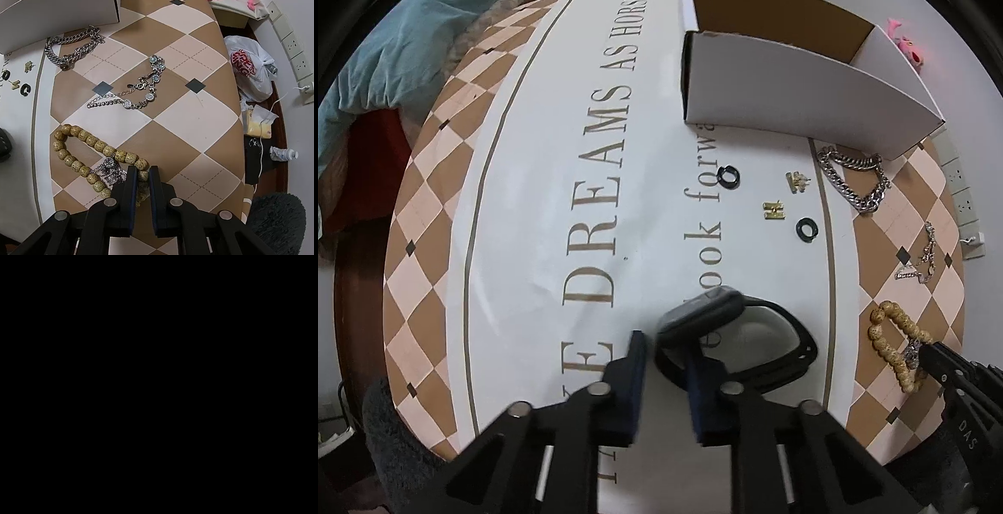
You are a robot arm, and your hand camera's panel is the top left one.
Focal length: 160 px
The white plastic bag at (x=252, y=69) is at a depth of 456 millimeters.
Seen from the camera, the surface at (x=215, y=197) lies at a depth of 129 millimeters.
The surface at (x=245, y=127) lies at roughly 544 millimeters from the camera.
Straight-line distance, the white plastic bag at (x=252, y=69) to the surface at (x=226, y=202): 500 millimeters.
